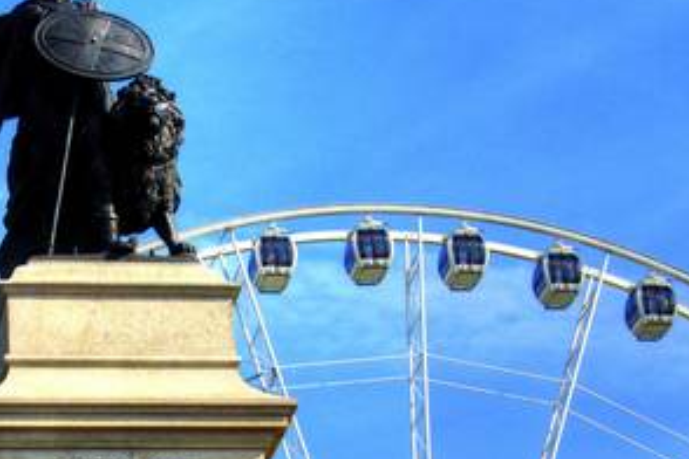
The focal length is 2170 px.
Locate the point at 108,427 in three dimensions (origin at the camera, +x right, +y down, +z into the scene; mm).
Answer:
(-1480, 1245, 13588)

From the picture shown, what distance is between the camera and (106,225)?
15.3 meters

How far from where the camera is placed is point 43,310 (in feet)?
47.2

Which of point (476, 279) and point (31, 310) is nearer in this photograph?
point (31, 310)

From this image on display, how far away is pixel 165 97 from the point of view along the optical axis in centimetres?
1576

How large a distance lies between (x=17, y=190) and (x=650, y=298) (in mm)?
28407

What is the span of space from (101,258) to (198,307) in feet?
2.60

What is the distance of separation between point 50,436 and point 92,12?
3725 mm

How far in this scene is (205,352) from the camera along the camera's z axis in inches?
565

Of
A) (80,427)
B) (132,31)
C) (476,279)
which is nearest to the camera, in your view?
(80,427)

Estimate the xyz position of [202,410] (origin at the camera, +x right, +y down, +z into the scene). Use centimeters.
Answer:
(-90, 115, 1374)

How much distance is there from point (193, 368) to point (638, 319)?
2975 centimetres

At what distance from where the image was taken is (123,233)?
1573cm

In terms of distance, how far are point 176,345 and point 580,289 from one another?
95.8ft

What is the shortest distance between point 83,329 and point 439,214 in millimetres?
28814

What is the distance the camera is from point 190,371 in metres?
14.2

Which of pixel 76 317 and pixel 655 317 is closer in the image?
pixel 76 317

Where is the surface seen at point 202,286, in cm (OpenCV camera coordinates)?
(-96, 39, 1464)

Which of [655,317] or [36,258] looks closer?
[36,258]

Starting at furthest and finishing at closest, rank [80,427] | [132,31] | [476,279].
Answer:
1. [476,279]
2. [132,31]
3. [80,427]

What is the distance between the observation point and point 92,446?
44.6 ft

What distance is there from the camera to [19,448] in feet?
44.2

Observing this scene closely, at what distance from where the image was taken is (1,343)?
48.2 ft
